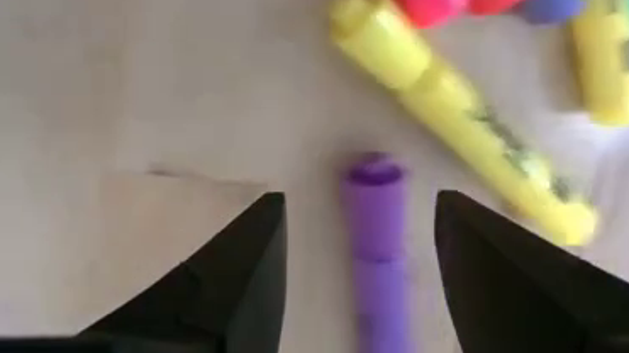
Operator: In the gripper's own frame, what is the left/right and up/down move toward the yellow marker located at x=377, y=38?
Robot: 0.4cm to the right, 2.8cm up
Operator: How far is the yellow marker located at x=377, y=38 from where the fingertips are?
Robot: around 5.5cm
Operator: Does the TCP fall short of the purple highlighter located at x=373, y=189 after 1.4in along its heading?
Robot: yes
